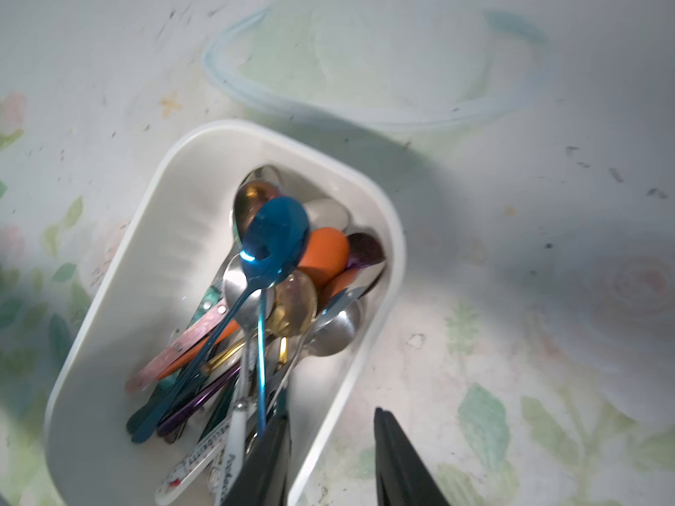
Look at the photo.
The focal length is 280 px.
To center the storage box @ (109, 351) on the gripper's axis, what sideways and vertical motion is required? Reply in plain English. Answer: The in-plane displacement from the gripper axis to the storage box @ (109, 351) amounts to 15 centimeters left and 5 centimeters down.
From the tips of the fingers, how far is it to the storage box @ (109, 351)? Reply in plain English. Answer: The distance from the fingertips to the storage box @ (109, 351) is 18 centimeters.
